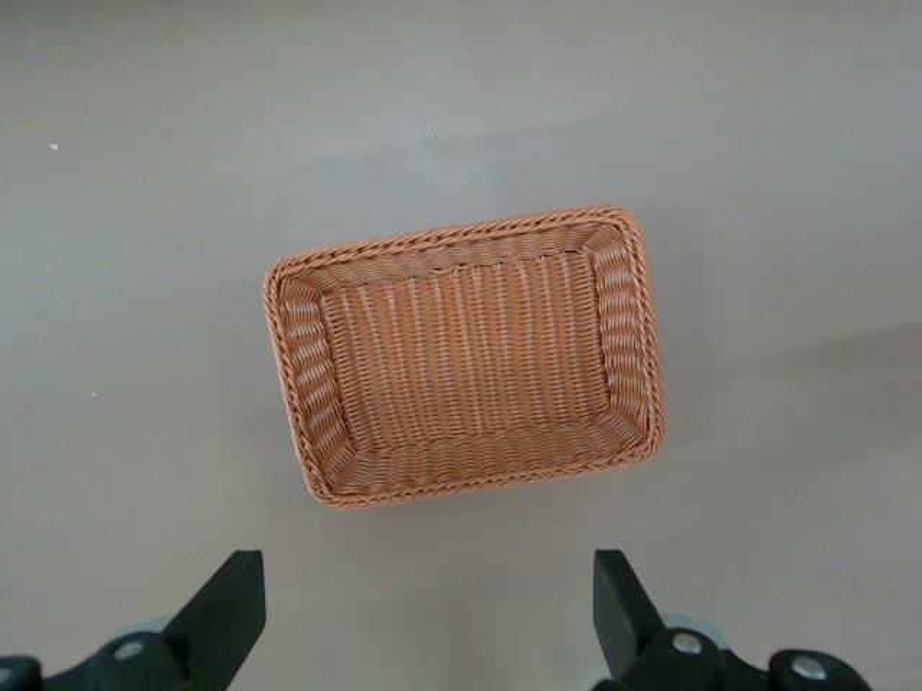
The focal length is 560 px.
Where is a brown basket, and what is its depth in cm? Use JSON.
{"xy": [644, 331], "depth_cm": 50.3}
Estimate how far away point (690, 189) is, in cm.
54.5
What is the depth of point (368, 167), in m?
0.536
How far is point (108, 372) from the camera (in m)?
0.563
